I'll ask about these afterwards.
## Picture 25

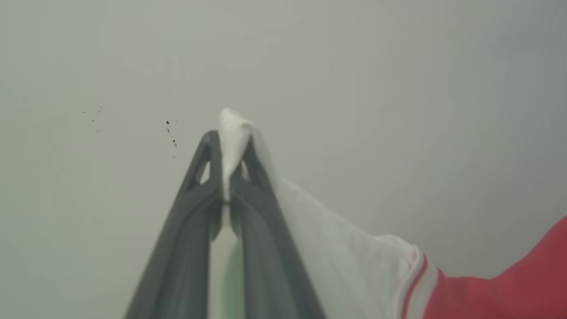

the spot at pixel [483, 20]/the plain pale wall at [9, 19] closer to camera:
the plain pale wall at [9, 19]
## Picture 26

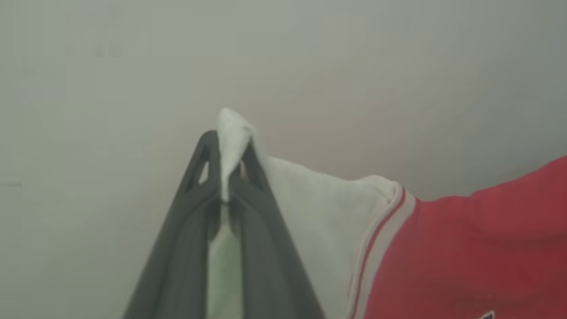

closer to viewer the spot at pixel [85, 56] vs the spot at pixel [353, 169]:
the spot at pixel [85, 56]
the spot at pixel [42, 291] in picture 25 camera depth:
402 mm
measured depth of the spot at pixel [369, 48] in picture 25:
445 mm
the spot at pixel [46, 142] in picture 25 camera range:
377 mm
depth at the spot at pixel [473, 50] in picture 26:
391 mm
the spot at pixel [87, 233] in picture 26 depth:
317 mm
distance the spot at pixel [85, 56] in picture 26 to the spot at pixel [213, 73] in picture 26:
110 mm
